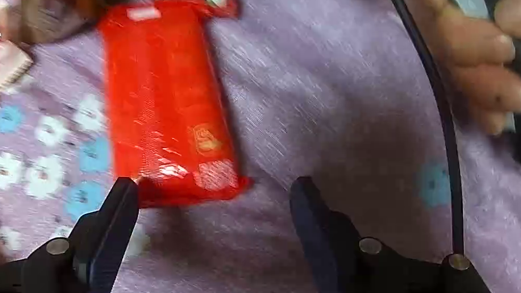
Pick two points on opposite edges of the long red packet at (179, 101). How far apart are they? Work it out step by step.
Physical size ~ 5.1 cm
Edge pixels: (108, 111), (219, 96)
Apparent size = sqrt((219 - 108)**2 + (111 - 96)**2) = 112 px
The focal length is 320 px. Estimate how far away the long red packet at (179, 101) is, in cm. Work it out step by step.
Distance from the camera = focal length * physical size / apparent size = 320 * 5.1 / 112 = 14.6 cm
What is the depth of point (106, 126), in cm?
15.6
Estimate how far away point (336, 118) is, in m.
0.14
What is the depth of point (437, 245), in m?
0.11
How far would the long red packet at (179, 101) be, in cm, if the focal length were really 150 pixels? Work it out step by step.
Distance from the camera = focal length * physical size / apparent size = 150 * 5.1 / 112 = 6.8 cm
